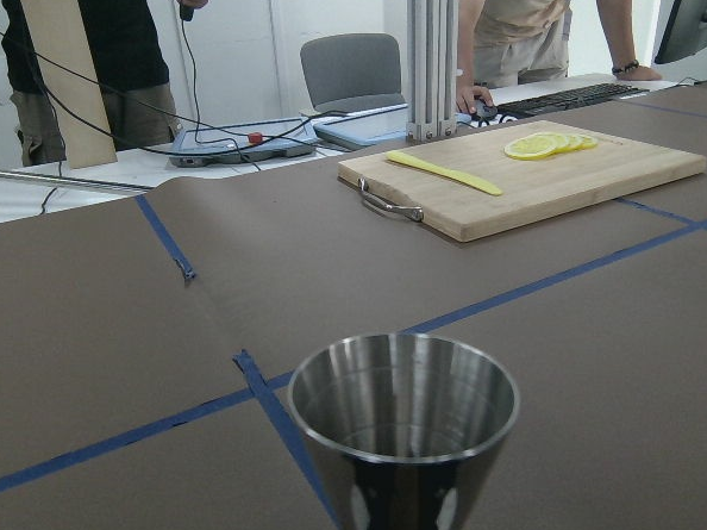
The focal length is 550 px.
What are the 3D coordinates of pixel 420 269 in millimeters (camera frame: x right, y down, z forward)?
(53, 4, 432)

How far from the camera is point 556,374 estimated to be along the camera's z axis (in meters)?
0.311

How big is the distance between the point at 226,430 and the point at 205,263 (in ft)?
0.679

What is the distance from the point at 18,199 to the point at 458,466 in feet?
3.405

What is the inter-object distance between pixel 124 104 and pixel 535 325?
1.377m

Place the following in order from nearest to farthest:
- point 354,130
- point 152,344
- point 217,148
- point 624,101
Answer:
1. point 152,344
2. point 624,101
3. point 217,148
4. point 354,130

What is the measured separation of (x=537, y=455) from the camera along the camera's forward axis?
0.848 ft

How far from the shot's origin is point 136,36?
4.645 ft

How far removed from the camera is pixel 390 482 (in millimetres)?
155

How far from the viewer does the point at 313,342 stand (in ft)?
1.156

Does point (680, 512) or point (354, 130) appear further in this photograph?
point (354, 130)

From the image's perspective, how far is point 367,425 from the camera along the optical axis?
205mm

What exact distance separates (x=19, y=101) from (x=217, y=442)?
1.428m

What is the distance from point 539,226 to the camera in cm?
49.3

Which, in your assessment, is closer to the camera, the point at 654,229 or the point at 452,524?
the point at 452,524

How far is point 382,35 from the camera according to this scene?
2.289 meters

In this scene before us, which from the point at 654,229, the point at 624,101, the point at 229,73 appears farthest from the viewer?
the point at 229,73

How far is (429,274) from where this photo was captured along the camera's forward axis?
1.395 ft

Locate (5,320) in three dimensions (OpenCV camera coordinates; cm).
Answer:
(-25.0, 4.0, 39.8)

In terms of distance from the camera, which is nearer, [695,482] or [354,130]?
[695,482]

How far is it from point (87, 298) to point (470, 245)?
0.307 m

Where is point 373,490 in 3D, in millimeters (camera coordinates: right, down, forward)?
(6, 64, 158)

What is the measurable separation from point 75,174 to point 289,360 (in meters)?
0.939
